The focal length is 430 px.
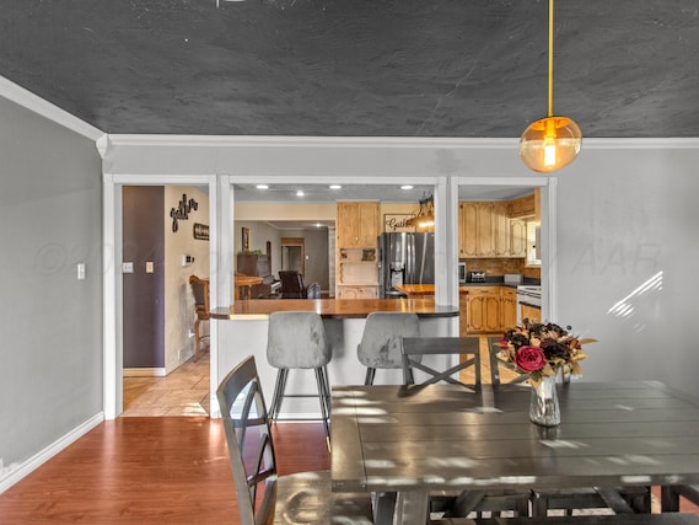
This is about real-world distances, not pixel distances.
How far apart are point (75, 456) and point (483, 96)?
361 cm

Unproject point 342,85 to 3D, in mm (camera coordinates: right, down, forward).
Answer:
(-45, -1067, 2584)

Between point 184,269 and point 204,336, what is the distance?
113cm

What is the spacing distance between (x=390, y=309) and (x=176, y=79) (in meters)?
2.17

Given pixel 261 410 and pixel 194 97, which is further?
pixel 194 97

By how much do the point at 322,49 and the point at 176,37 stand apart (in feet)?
2.28

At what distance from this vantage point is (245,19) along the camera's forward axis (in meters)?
1.87

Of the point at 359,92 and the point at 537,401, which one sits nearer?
the point at 537,401

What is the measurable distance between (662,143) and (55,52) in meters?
4.46

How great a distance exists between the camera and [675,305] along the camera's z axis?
374 cm

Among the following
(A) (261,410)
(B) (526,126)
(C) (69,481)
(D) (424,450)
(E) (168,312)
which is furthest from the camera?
(E) (168,312)

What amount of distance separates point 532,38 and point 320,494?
2191 mm

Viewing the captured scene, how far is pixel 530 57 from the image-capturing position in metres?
2.22

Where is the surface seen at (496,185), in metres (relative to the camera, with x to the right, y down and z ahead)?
(1.31, -0.69, 3.81)

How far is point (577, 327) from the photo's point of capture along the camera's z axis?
373 centimetres

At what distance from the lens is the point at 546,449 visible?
1394 mm

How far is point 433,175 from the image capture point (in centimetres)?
372

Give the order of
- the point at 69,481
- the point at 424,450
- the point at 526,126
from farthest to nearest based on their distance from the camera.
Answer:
the point at 526,126, the point at 69,481, the point at 424,450

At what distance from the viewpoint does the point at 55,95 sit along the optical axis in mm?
2688

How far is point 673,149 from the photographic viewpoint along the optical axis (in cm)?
374

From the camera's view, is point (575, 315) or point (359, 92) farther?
point (575, 315)

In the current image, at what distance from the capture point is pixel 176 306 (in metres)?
5.09

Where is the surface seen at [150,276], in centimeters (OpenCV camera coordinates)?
(-224, 15, 481)
